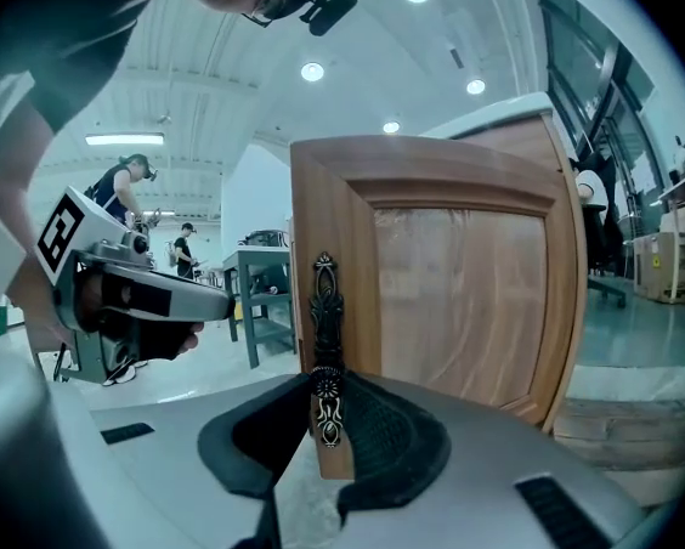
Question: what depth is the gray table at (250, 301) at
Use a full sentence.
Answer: The range from the camera to the gray table at (250, 301) is 102.9cm.

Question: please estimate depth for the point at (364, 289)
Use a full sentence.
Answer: The z-distance from the camera to the point at (364, 289) is 11.4cm.

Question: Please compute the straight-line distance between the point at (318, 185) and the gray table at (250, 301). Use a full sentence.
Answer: Measured point to point, the point at (318, 185) and the gray table at (250, 301) are 108.6cm apart.

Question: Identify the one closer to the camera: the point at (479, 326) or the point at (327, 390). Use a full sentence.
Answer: Of the point at (479, 326) and the point at (327, 390), nearest the camera position is the point at (327, 390).

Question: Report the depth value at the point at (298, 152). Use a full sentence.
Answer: The estimated depth of the point at (298, 152) from the camera is 11.1cm.

